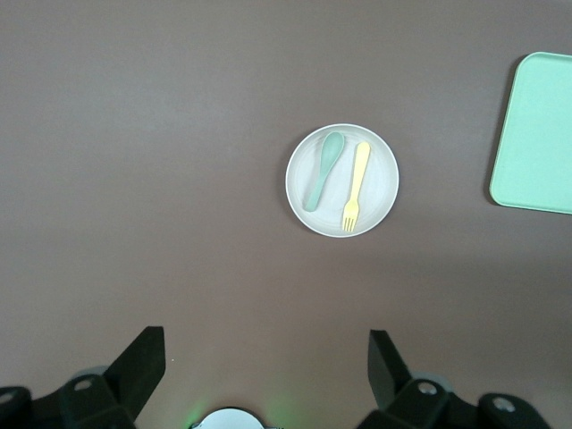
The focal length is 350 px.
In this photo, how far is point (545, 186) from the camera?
630 millimetres

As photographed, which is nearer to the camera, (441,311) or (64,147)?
(64,147)

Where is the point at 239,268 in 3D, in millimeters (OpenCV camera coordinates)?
(-93, 95, 658)

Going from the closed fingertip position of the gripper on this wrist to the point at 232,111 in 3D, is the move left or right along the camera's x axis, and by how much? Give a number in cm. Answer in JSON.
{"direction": "left", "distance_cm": 8.8}

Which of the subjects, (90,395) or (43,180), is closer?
(90,395)

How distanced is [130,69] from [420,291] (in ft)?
2.186

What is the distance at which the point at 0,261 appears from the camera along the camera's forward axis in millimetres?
650

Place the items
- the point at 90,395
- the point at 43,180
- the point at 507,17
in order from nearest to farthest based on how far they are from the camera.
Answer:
the point at 90,395 < the point at 507,17 < the point at 43,180

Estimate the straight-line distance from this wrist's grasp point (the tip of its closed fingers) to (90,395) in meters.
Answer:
0.081

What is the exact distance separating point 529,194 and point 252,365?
0.621m

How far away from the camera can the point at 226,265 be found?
0.656m

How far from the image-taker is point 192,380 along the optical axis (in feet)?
2.291

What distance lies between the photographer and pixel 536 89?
1.971ft

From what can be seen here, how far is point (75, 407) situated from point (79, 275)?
66.3 centimetres

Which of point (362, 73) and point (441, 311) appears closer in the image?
point (362, 73)

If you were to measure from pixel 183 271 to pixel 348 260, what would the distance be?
313 mm

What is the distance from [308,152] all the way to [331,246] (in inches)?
7.03

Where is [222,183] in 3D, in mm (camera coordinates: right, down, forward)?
(-119, -63, 629)

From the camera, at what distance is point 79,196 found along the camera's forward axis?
0.630 meters

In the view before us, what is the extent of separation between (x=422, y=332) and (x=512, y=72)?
19.78 inches

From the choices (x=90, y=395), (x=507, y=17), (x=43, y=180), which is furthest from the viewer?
(x=43, y=180)

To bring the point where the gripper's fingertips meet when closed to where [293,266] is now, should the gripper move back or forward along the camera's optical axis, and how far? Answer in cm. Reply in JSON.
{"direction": "forward", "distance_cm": 49.4}

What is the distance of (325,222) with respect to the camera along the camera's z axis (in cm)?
64.1

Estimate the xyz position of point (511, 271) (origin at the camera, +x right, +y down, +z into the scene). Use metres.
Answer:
(0.430, 0.102, 0.662)

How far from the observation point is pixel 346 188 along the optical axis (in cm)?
63.2

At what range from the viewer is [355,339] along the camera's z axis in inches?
26.95

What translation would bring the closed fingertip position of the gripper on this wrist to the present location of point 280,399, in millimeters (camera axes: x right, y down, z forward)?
(-7, 308, 542)
